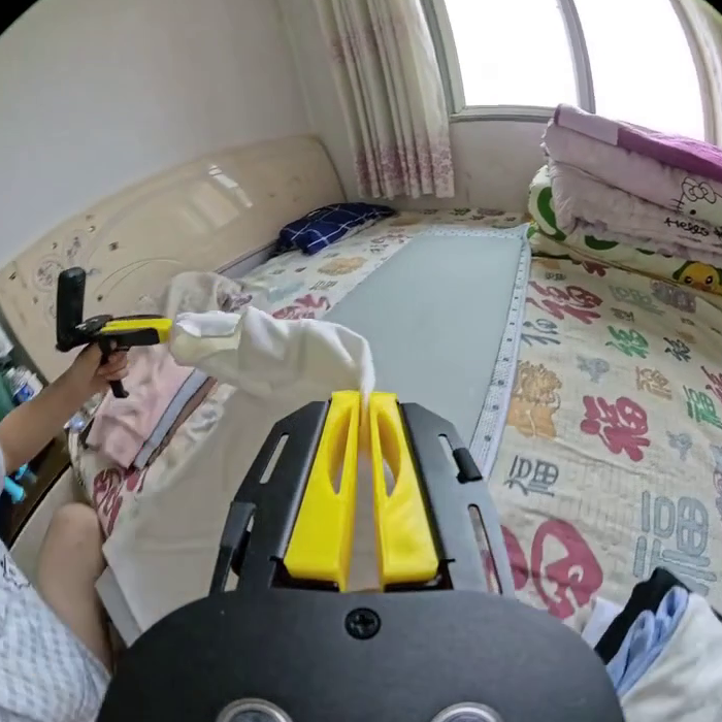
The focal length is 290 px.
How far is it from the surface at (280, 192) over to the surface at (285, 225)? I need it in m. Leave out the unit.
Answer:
0.32
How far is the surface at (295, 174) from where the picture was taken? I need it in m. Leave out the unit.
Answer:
2.40
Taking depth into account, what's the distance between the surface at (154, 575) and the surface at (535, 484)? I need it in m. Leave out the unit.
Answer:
0.87
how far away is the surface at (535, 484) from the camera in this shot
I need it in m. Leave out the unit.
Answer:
0.50
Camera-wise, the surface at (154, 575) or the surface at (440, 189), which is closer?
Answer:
surface at (154, 575)
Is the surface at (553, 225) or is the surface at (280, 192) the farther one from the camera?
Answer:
surface at (280, 192)
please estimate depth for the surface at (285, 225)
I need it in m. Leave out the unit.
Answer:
2.37
